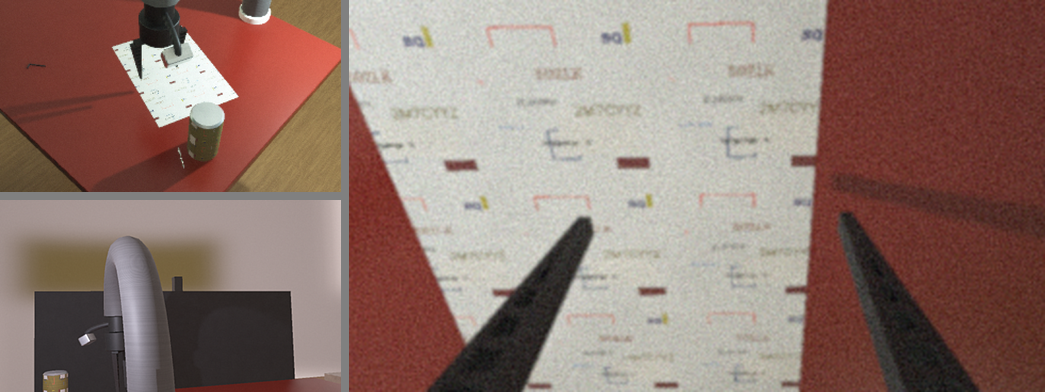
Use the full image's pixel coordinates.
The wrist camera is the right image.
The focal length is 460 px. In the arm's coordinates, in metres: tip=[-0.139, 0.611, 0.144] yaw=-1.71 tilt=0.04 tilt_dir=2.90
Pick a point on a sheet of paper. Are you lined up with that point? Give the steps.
Sheet of paper: at (598, 115)
Where the gripper would land: (722, 136)
Error right in the image ≈ -0.056 m
Error up in the image ≈ 0.012 m
Image right, in the arm's axes = (cos(yaw), sin(yaw)) = (cos(-1.71), sin(-1.71)) = (-0.139, -0.990)
Image up, in the arm's axes = (-sin(yaw), cos(yaw)) = (0.990, -0.139)
Move = error right * image right + error up * image up = -0.056 * (-0.139, -0.990) + 0.012 * (0.990, -0.139) = (0.020, 0.054) m
New position = tip + move = (-0.139, 0.611) + (0.020, 0.054) = (-0.119, 0.665) m
Distance to move = sqrt(0.020^2 + 0.054^2) = 0.058 m
Lined up (within 0.02 m)? 0.058 >= 0.02, so no
